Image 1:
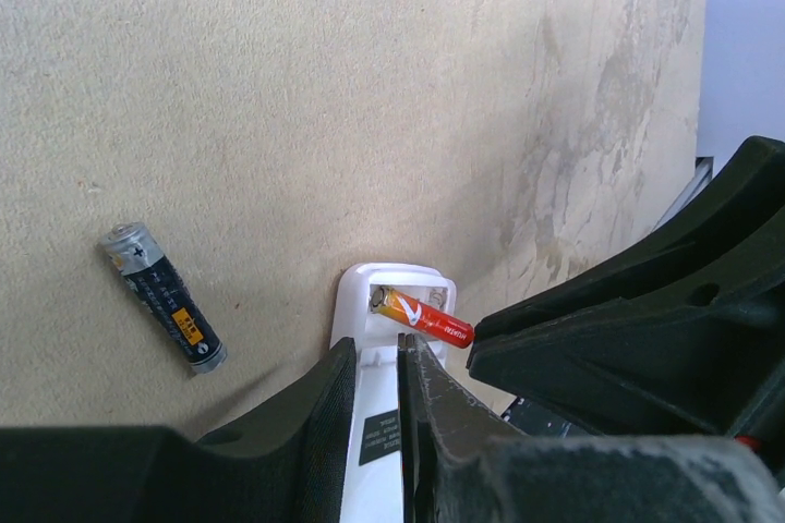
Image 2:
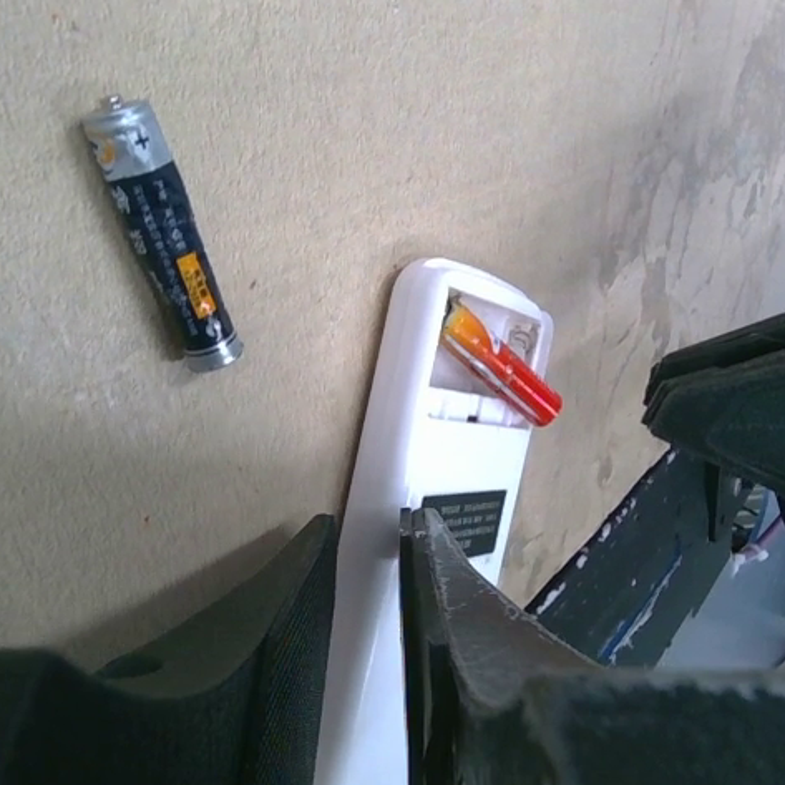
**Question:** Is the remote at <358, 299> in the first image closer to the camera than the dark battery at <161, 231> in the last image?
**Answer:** No

